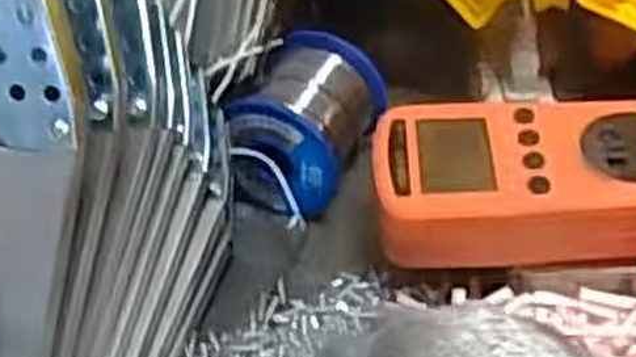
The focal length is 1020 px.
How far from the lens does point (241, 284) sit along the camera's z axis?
17.48 inches

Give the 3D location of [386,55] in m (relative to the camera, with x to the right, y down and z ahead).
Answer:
(0.038, -0.068, 0.568)

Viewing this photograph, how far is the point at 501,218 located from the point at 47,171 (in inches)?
7.24

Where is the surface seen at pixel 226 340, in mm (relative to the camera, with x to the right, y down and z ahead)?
(-38, 66, 415)

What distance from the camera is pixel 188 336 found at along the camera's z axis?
41.3 cm

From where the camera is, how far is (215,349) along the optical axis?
41.2 cm

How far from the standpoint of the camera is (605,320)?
16.11 inches

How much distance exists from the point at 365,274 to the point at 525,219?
0.081 m

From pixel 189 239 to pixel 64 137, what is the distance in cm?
12.9

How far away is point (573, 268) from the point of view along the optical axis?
16.18 inches

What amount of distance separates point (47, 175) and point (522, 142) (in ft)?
0.675

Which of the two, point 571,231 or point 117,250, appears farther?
point 571,231

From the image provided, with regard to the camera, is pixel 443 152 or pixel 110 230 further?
pixel 443 152

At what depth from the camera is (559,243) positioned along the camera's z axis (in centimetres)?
39.5

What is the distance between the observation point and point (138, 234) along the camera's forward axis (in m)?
0.350

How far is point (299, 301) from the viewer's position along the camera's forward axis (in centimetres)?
43.3

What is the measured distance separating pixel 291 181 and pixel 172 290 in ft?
0.274

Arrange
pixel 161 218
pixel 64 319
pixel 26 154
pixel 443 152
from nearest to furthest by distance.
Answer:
pixel 26 154 < pixel 64 319 < pixel 161 218 < pixel 443 152

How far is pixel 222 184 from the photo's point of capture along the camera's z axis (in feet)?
1.393

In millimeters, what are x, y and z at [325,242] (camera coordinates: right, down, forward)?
(3, 29, 462)

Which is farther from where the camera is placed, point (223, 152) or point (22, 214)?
point (223, 152)

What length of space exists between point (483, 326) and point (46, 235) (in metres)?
0.127

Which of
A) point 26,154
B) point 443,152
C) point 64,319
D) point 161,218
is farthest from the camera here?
point 443,152
